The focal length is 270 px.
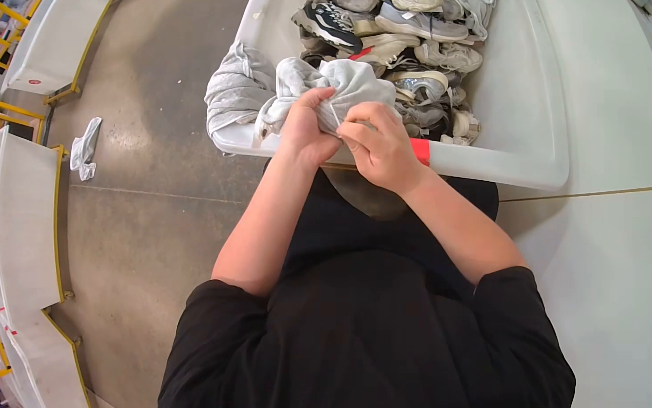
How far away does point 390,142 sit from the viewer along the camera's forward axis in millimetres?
322

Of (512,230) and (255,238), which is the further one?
(512,230)

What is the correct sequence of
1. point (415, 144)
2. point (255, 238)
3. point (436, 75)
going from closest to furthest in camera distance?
point (255, 238)
point (415, 144)
point (436, 75)

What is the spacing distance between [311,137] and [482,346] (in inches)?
13.18

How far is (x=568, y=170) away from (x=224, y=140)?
0.755 metres

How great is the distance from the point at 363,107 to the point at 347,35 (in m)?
0.449

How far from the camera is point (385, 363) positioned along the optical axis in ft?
0.738

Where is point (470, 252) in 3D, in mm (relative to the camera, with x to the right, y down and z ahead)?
(215, 72, 362)

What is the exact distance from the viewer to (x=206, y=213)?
1.326 meters

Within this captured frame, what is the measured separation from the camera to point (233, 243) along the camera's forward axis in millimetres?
399

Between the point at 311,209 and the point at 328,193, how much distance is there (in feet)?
0.231

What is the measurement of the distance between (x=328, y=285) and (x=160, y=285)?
56.62 inches

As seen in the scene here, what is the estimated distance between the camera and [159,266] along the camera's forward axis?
1.346 meters

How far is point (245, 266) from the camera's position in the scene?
15.21 inches

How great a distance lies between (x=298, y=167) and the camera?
37.0 centimetres

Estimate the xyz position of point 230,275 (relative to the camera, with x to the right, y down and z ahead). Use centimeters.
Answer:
(-15.1, 11.0, 39.6)

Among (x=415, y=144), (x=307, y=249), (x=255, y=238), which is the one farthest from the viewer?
(x=307, y=249)

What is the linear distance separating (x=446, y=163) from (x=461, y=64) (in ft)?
1.812

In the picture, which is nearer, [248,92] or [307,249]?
[248,92]

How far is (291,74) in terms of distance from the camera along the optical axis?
0.370 meters

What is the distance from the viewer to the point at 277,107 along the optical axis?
0.382 m

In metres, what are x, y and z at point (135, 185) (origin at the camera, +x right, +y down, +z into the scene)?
(-1.192, -0.116, 1.387)
